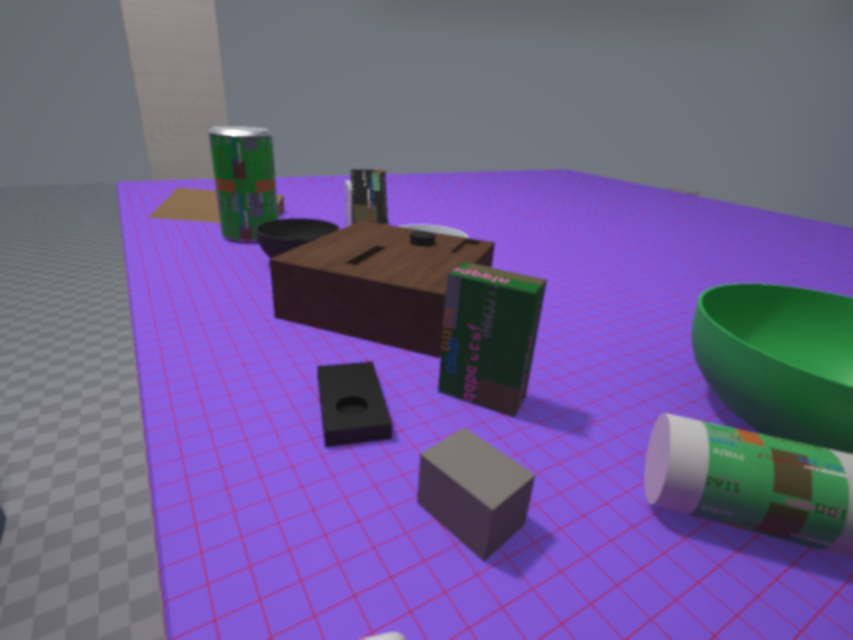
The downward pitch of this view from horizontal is 25°.
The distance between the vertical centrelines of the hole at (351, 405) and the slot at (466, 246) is 20 centimeters.
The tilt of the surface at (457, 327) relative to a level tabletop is 90°.
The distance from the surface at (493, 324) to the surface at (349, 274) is 12 centimeters.
